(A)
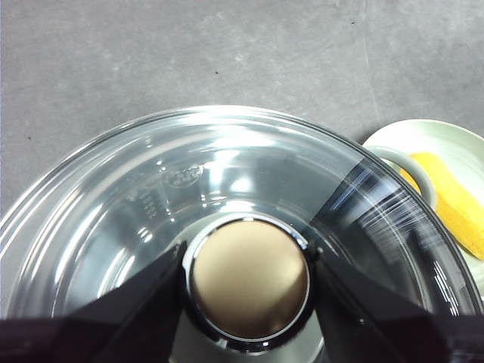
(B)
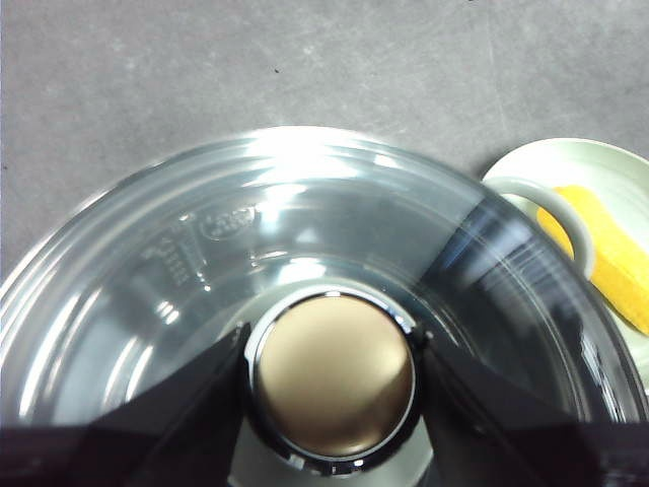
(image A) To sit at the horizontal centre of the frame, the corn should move left.
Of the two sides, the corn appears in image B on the right.
